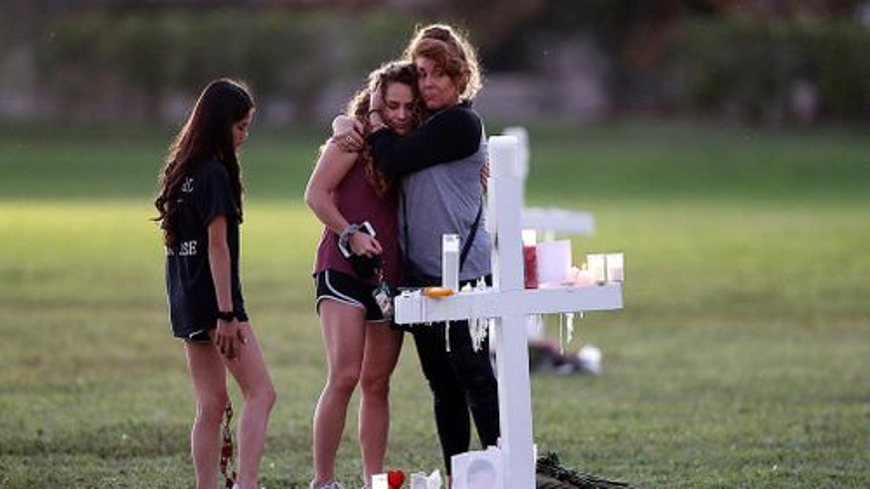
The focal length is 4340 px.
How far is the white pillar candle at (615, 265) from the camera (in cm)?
1651.6
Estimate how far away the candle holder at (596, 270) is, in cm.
1654.7
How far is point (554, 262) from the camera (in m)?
16.69
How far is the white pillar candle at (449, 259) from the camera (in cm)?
1623.4
